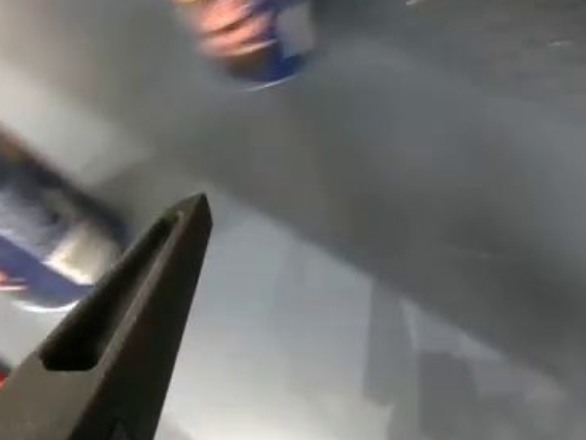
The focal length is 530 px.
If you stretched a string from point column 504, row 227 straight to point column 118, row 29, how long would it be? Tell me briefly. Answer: About 316 millimetres, straight-line.
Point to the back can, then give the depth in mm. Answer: column 236, row 5, 295 millimetres
